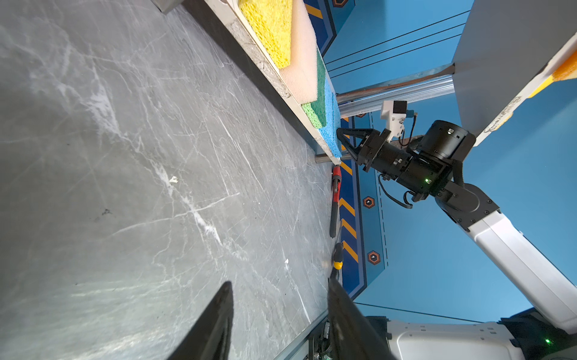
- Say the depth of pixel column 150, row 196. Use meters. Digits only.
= 0.156
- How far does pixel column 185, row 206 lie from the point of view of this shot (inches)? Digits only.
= 7.2
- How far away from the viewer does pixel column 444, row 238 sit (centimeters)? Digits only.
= 67.3
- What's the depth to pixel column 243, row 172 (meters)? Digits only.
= 0.259
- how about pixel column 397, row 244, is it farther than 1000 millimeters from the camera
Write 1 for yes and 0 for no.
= 0
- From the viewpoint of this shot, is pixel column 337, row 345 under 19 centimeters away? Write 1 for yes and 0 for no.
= 1
